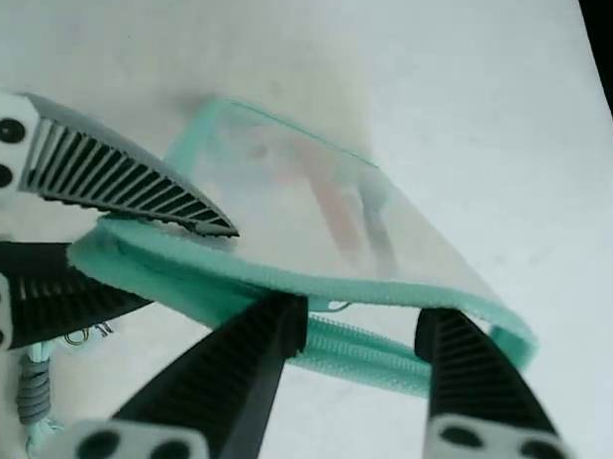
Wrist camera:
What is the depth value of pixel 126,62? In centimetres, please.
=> 23.3
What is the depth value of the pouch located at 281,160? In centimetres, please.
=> 22.1
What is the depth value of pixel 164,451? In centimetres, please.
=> 7.3
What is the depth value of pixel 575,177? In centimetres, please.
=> 29.8
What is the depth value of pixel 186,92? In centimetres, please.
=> 24.1
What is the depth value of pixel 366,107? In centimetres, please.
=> 26.1
